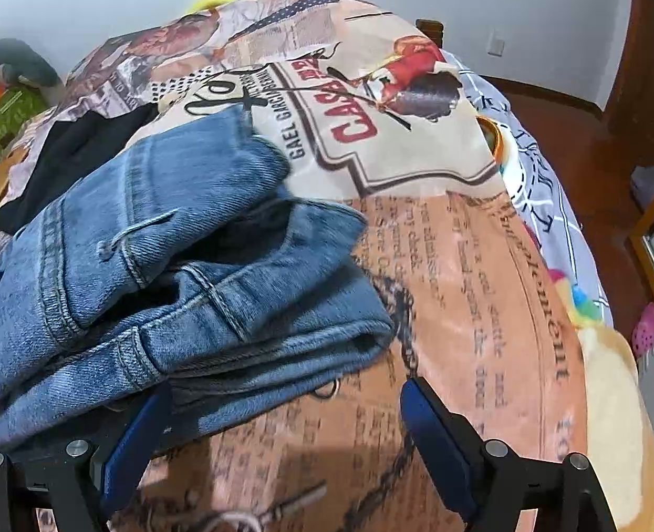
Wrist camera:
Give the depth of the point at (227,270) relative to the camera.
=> Approx. 10.4 cm
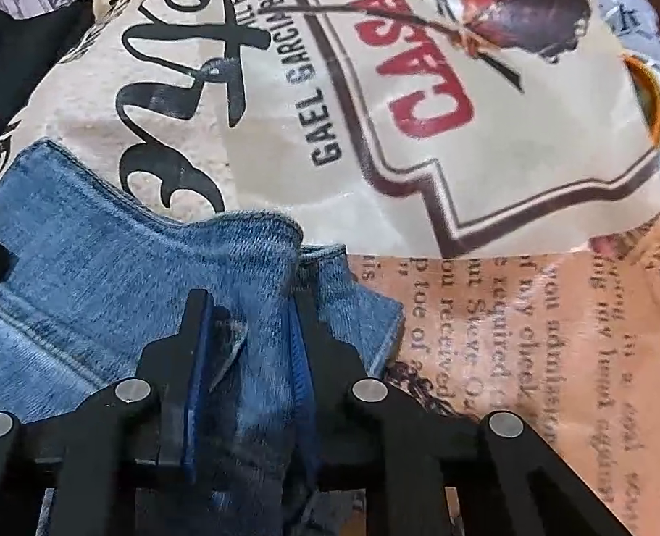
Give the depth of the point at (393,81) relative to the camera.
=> Approx. 18.8 cm
